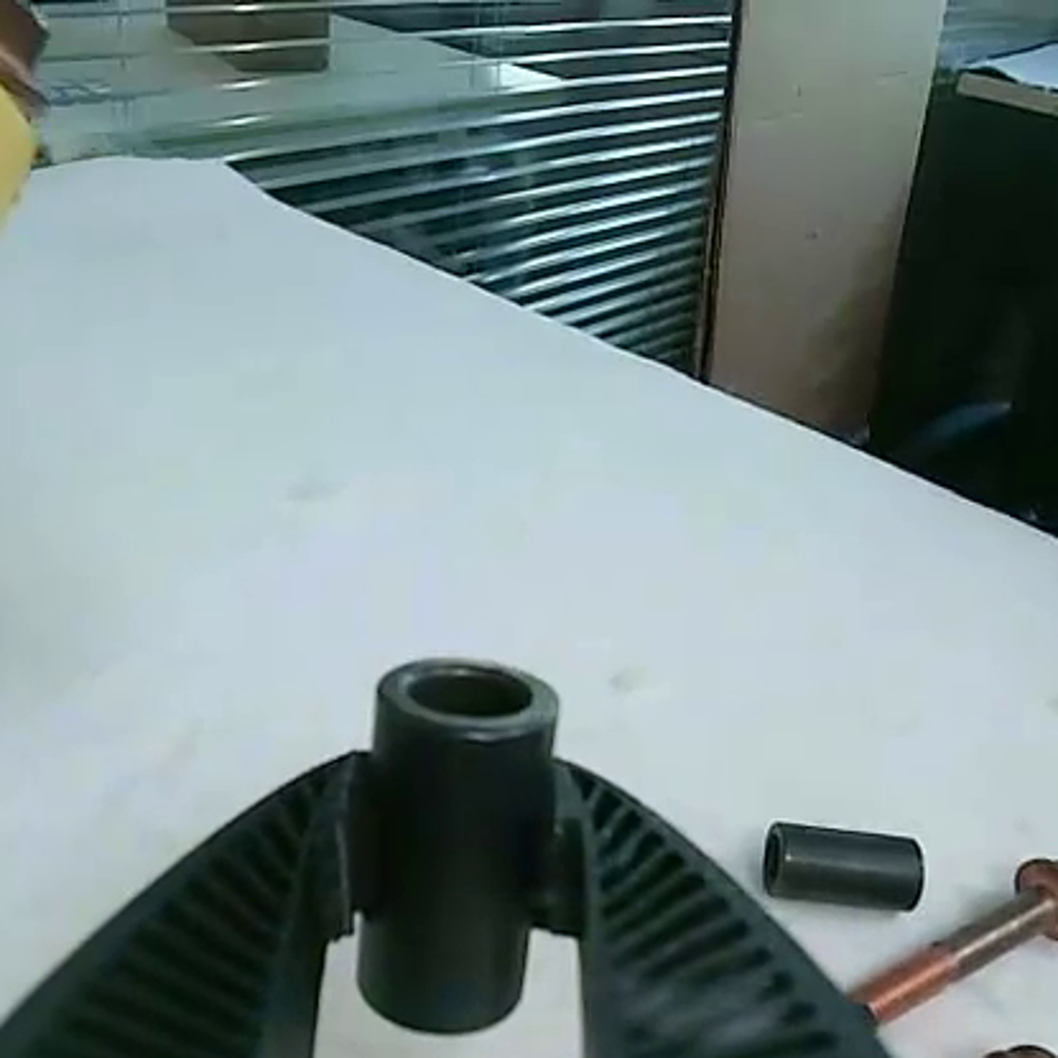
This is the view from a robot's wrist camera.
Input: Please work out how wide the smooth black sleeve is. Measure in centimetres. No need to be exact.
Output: 2
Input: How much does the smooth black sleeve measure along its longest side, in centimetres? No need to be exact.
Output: 4
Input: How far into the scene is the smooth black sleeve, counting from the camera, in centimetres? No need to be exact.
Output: 11
